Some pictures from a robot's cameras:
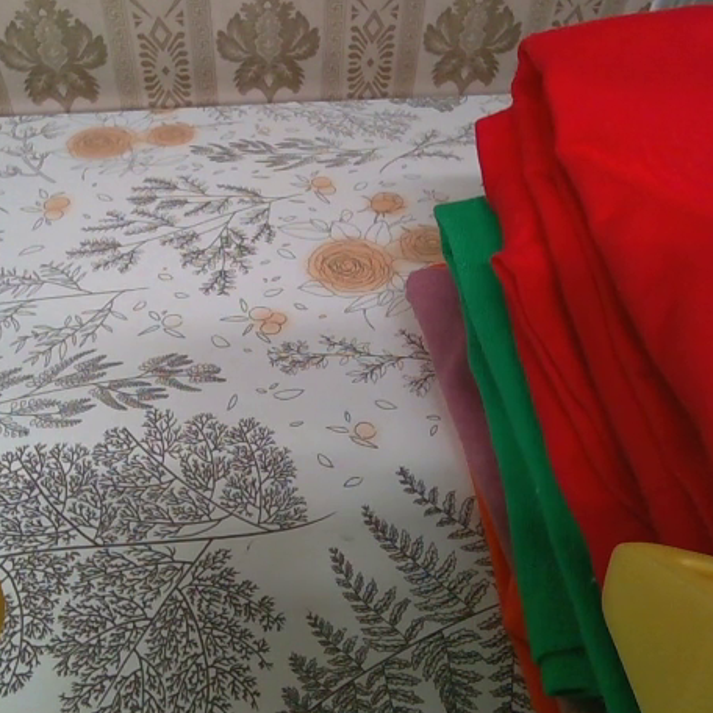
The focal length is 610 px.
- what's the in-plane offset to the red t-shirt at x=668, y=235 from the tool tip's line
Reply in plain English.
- Move 0.074 meters to the right and 0.040 meters up.
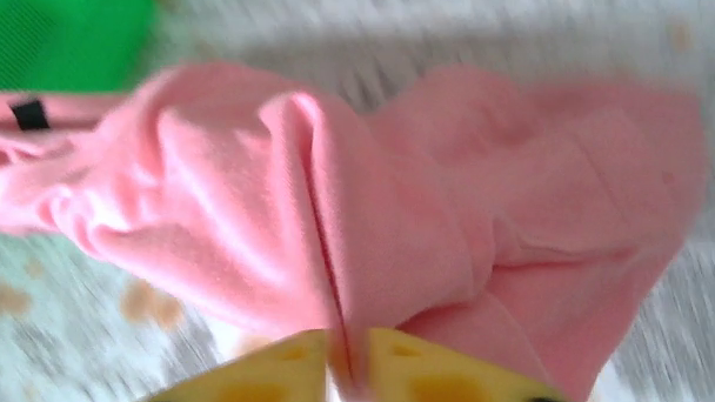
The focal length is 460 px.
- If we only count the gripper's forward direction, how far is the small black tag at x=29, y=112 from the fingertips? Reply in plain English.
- About 0.191 meters along the axis.
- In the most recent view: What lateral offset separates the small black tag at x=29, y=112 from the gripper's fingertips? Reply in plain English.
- 0.185 meters to the left or so.
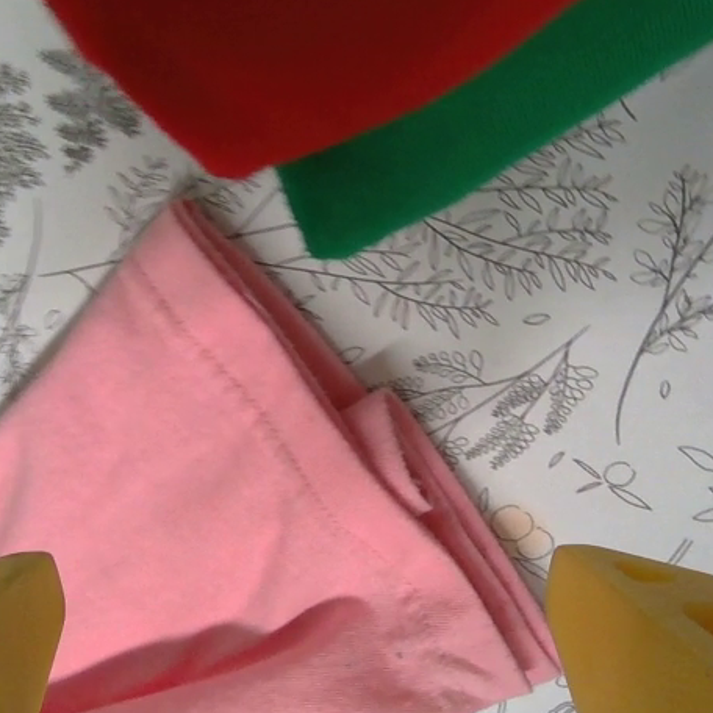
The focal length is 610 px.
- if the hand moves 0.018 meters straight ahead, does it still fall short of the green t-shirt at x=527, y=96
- yes
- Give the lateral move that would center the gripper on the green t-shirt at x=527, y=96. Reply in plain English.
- About 0.035 meters to the right.
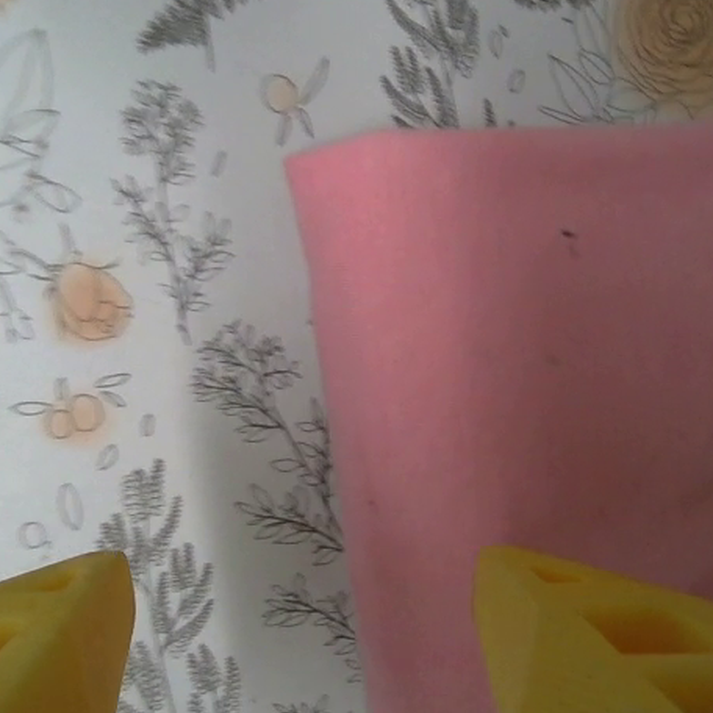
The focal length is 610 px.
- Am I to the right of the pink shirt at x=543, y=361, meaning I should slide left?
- no
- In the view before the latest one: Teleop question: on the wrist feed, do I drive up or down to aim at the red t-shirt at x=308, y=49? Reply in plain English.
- Shift up, then it points at the red t-shirt at x=308, y=49.
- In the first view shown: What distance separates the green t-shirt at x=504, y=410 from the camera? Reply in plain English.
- That's 0.168 meters.
